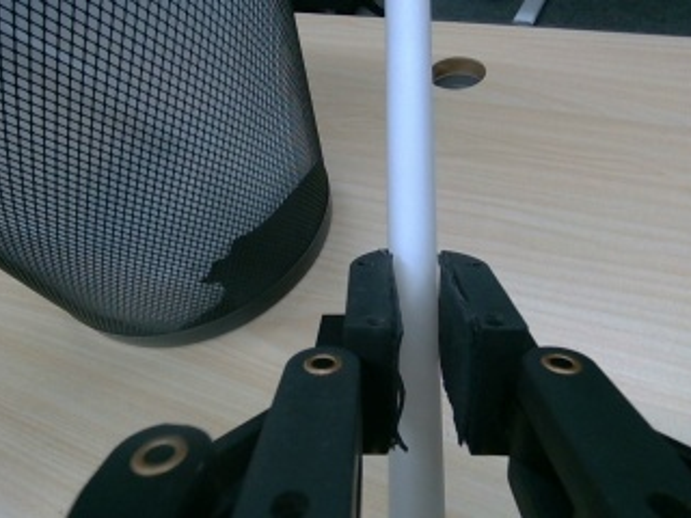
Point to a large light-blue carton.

not in view

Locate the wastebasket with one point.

(113, 152)

